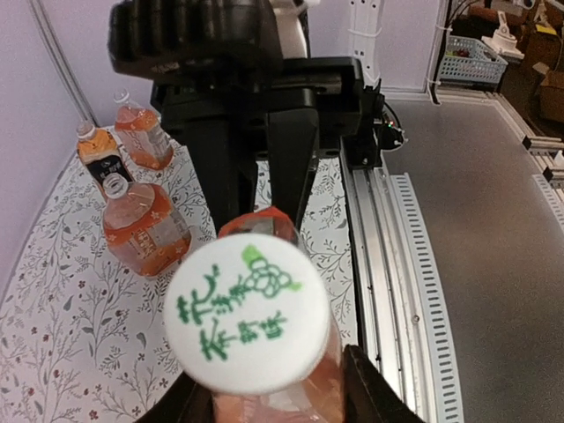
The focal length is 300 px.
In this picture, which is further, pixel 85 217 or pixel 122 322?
pixel 85 217

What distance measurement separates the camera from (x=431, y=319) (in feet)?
1.225

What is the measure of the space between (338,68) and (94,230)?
0.583 m

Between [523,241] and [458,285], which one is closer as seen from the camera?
[458,285]

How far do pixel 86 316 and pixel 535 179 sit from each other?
3.102 feet

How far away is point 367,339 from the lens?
0.369 meters

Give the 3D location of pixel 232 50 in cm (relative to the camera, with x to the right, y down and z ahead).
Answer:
(-1.2, -4.0, 6.9)

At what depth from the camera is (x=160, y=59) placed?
6.6 cm

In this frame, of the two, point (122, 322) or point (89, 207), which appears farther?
point (89, 207)

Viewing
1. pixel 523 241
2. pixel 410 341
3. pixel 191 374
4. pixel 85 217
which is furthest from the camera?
pixel 85 217

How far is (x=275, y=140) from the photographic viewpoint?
0.121m

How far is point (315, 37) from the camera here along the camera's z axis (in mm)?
665

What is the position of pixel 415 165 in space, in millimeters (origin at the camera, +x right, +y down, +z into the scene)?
(276, -86, 562)

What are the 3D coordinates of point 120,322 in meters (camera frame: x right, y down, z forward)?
(-0.253, 0.182, 0.410)

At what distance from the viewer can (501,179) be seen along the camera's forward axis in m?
0.518

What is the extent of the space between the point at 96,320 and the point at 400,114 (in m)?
0.776

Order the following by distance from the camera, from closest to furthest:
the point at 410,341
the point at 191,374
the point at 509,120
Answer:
the point at 191,374, the point at 410,341, the point at 509,120

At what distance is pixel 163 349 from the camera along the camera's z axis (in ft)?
1.252

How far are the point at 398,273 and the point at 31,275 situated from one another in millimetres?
704

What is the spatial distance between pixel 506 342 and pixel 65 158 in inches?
42.68

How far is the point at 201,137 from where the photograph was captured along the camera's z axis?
4.99 inches

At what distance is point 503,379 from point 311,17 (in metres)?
0.811

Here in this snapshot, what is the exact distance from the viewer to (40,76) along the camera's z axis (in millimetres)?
578
